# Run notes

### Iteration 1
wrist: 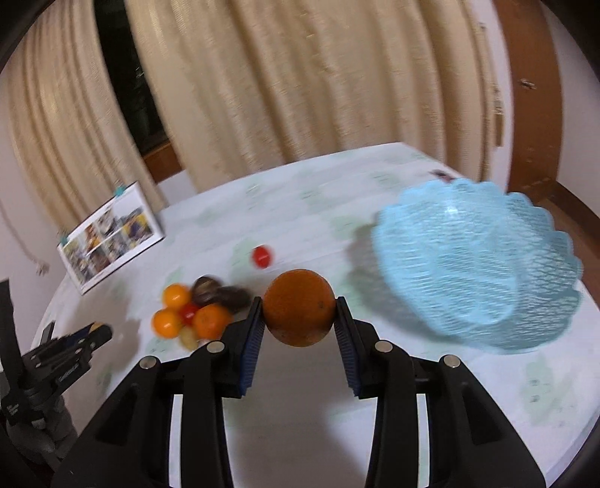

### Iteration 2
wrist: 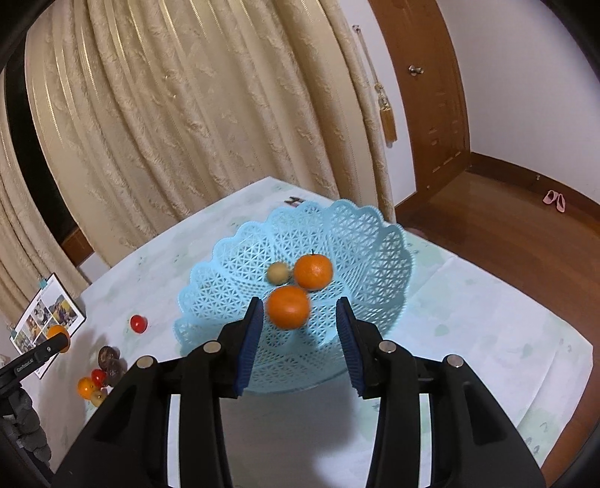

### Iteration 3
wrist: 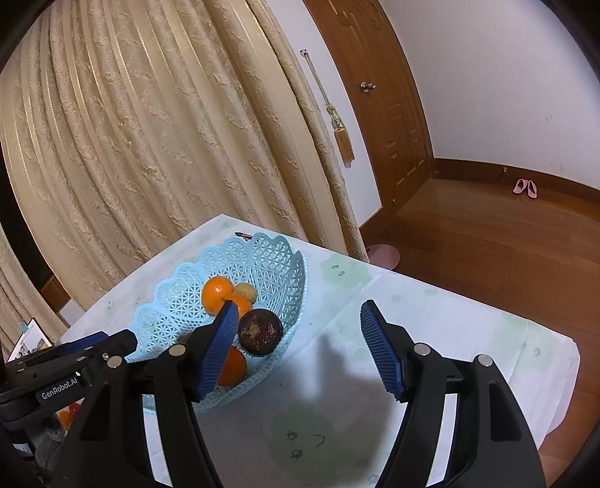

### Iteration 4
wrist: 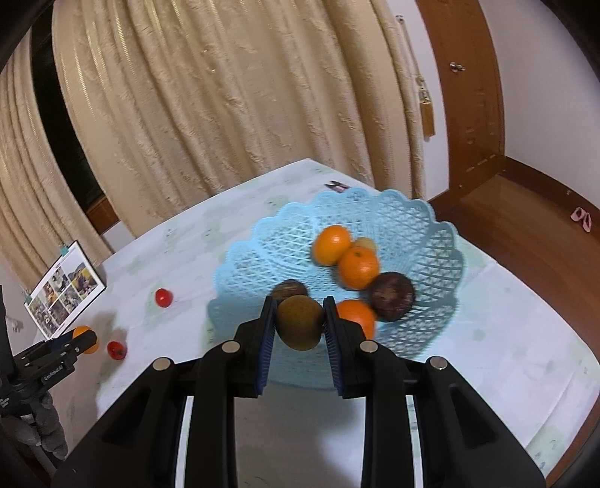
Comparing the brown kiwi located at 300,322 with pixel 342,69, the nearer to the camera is the brown kiwi located at 300,322.
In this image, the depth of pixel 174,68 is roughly 49.0 cm.
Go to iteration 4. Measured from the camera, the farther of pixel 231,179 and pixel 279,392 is pixel 231,179.
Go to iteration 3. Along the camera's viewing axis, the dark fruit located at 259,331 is 17.3 cm out.
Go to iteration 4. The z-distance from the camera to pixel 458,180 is 125.0 cm.
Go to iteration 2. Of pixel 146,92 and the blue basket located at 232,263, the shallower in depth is the blue basket located at 232,263.
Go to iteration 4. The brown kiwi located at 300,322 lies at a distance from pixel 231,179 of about 76.0 cm.
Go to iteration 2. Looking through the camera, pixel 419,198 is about 142.6 cm away.
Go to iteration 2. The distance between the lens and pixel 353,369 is 7.7 cm.
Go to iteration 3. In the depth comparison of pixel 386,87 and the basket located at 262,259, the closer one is the basket located at 262,259.
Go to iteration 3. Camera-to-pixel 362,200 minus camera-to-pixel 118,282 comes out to 78.4 cm.
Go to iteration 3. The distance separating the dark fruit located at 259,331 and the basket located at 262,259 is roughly 9.7 cm.
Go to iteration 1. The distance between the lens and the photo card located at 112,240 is 39.3 cm.
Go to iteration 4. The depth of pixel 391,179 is 85.3 cm.
